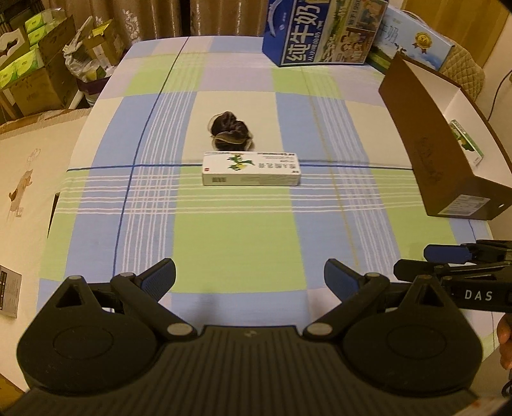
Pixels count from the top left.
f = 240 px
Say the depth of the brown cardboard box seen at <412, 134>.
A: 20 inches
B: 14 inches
B
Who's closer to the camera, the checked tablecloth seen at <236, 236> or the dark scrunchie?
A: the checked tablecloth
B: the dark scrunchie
A
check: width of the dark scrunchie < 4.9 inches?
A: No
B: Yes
B
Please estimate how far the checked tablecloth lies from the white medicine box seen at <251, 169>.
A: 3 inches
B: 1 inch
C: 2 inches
A
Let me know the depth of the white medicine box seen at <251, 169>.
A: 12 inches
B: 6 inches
A
